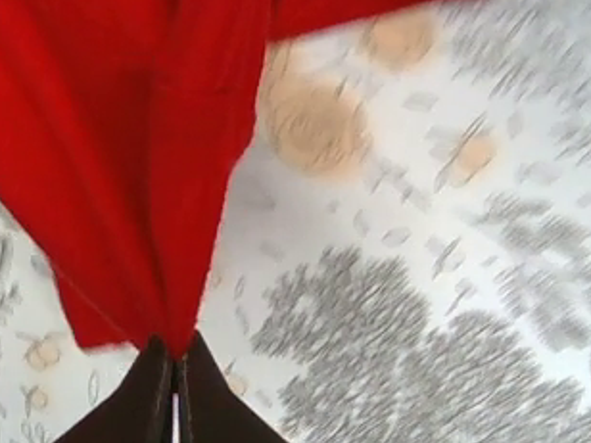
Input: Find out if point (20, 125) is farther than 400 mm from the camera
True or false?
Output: false
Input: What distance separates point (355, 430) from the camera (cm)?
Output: approximately 27.4 cm
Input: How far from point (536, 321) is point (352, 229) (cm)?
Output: approximately 6.9 cm
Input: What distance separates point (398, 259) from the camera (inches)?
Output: approximately 10.3 in
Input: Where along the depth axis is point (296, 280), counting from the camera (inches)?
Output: approximately 10.4 in
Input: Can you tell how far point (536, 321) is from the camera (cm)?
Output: approximately 26.6 cm
